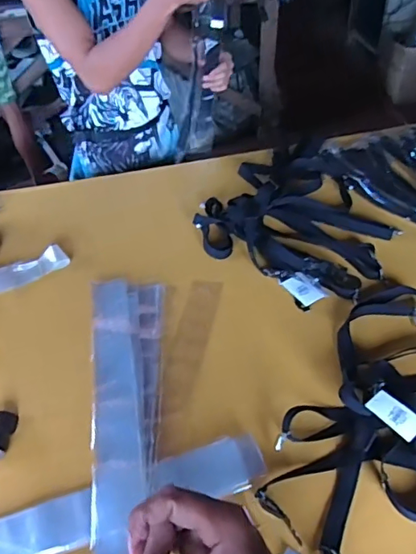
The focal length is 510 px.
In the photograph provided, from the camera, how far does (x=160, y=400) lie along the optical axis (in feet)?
2.657

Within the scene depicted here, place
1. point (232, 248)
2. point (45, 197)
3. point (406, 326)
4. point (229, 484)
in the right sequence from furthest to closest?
point (45, 197)
point (232, 248)
point (406, 326)
point (229, 484)

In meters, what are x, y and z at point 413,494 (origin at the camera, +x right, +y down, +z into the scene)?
(0.271, 0.286, 0.682)

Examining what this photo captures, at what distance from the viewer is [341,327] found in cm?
87.5

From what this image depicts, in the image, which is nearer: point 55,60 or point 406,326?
point 406,326

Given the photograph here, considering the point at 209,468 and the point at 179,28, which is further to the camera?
the point at 179,28

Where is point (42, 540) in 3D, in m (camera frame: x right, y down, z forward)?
(-0.215, 0.342, 0.662)

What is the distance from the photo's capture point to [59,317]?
947mm

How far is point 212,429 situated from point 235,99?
6.803 ft

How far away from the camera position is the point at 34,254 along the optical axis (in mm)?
1036

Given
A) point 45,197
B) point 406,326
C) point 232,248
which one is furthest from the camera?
point 45,197

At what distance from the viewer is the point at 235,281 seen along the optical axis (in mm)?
978

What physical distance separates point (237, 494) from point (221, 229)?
532mm

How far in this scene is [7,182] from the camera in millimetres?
2479

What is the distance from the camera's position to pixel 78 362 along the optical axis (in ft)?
2.889

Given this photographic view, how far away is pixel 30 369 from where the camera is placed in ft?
2.850

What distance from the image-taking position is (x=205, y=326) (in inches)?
35.80

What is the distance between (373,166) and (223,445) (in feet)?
2.520

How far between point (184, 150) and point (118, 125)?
175 millimetres

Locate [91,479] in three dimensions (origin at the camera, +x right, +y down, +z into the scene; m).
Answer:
(-0.163, 0.283, 0.714)

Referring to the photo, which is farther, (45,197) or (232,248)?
(45,197)

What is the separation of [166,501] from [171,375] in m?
0.527

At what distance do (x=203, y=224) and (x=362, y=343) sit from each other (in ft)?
1.356
